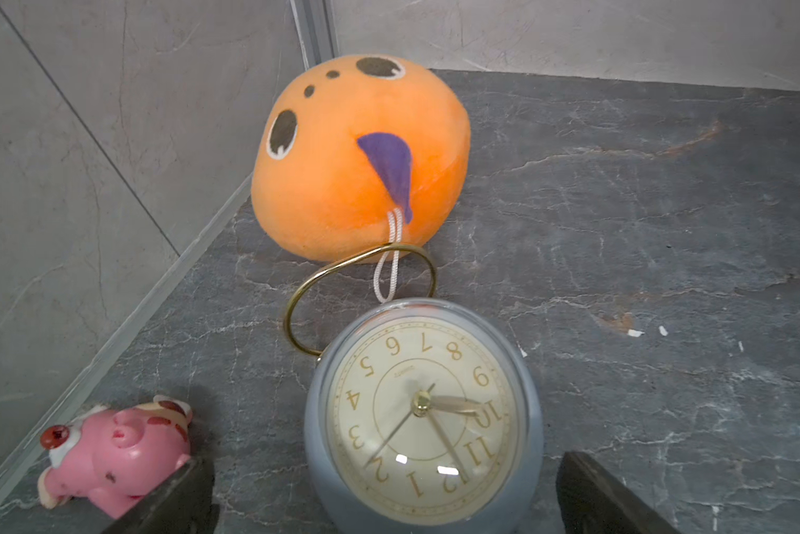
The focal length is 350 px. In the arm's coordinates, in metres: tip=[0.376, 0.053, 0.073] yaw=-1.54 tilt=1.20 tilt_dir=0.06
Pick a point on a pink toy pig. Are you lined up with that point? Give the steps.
Pink toy pig: at (119, 462)
Going straight down, the gripper lands at: (391, 498)
Offset right in the image ≈ -0.106 m
Offset up in the image ≈ 0.017 m
Image right, in the arm's axes = (cos(yaw), sin(yaw)) = (cos(-1.54), sin(-1.54)) = (0.031, -1.000)
Image up, in the arm's axes = (-sin(yaw), cos(yaw)) = (1.000, 0.031)
Move = offset right × image right + offset up × image up = -0.106 × (0.031, -1.000) + 0.017 × (1.000, 0.031) = (0.014, 0.107) m
New position = tip + move = (0.376, 0.053) + (0.014, 0.107) = (0.390, 0.160) m
Length of the move = √(0.014² + 0.107²) = 0.108 m
Lined up (within 0.02 m)? 0.108 ≥ 0.02, so no
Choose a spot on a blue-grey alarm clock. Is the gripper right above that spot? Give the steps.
Blue-grey alarm clock: at (422, 447)
Going straight down, the gripper lands at: (391, 498)
Offset right in the image ≈ 0.010 m
Offset up in the image ≈ 0.015 m
Image right, in the arm's axes = (cos(yaw), sin(yaw)) = (cos(-1.54), sin(-1.54)) = (0.031, -1.000)
Image up, in the arm's axes = (-sin(yaw), cos(yaw)) = (1.000, 0.031)
Move = offset right × image right + offset up × image up = 0.010 × (0.031, -1.000) + 0.015 × (1.000, 0.031) = (0.015, -0.010) m
New position = tip + move = (0.376, 0.053) + (0.015, -0.010) = (0.391, 0.043) m
Length of the move = √(0.015² + (-0.010)²) = 0.018 m
Lined up (within 0.02 m)? 0.018 < 0.02, so yes
